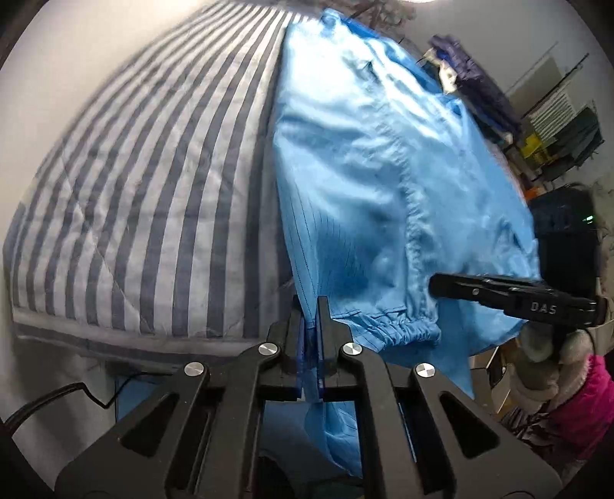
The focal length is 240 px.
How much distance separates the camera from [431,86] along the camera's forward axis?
44.6cm

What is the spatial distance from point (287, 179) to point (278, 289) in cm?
7.2

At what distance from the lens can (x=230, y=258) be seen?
0.151 metres

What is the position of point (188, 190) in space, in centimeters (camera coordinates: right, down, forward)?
(-8.5, -4.0, 15.7)

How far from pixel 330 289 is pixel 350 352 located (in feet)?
0.255

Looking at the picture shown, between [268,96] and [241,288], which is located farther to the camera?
[268,96]

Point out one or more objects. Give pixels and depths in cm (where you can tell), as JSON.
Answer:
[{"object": "large light-blue garment", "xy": [368, 184], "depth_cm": 20.6}, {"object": "black cable", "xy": [51, 398]}, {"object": "striped bed", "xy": [145, 184], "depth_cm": 14.6}]

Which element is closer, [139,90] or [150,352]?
[150,352]

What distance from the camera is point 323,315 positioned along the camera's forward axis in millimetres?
99

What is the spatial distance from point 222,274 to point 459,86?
67.0 cm

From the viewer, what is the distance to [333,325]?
0.305ft

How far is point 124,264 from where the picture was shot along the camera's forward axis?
12.3cm

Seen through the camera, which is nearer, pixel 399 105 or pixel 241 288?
pixel 241 288

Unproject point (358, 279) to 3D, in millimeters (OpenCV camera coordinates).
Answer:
(38, 23, 165)

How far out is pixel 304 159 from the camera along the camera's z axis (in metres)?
0.180

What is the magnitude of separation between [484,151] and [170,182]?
0.584 meters

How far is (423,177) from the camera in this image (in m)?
0.250

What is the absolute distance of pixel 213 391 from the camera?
0.061m
